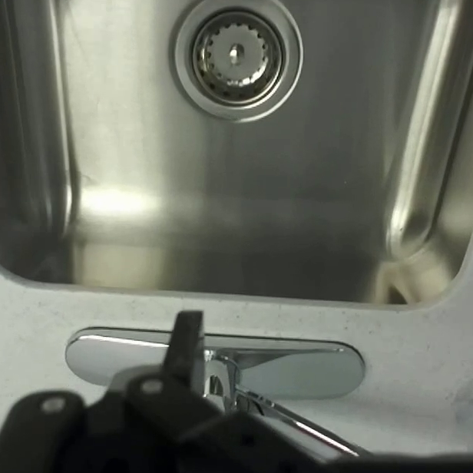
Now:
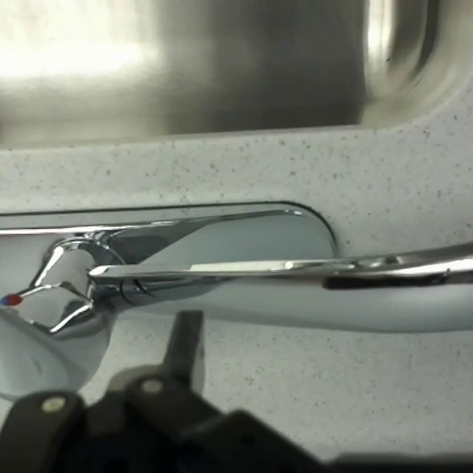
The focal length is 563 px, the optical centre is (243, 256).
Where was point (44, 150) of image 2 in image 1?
[202, 301]
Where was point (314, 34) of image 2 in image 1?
[355, 206]
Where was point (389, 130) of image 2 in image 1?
[406, 313]
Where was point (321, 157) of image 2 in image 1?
[364, 322]
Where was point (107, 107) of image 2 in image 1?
[207, 233]
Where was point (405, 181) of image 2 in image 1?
[410, 339]
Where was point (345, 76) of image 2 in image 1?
[372, 236]
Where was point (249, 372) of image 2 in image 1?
hidden
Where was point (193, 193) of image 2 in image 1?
[285, 332]
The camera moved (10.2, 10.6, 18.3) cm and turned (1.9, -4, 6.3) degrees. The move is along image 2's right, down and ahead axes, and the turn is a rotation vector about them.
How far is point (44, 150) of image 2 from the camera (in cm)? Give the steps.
Match in image 1: (202, 301)
Lens distortion: small
Without the rotation = (202, 301) rotated by (-1.9, 4, -6.3) degrees = (247, 322)
Shift in x = 247 - 44 = 203 px
Pixels from centre = 247 - 243 = 4 px
Depth = (focal length * move right - pixels from centre * move ahead) / shift = (563 * 10.2 - 4 * 18.3) / 203 = (5742.6 - 73.2) / 203 = 5669.4 / 203 = 27.9 cm
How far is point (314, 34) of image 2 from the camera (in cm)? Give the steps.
Match in image 1: (355, 206)
Lens distortion: small
Without the rotation = (355, 206) rotated by (-1.9, 4, -6.3) degrees = (391, 210)
Shift in y = 210 - 34 = 176 px
Pixels from centre = 210 - 256 = -46 px
Depth = (focal length * move down - pixels from centre * move ahead) / shift = (563 * 10.6 - (-46) * 18.3) / 176 = (5967.8 - (-841.8)) / 176 = 6809.6 / 176 = 38.7 cm
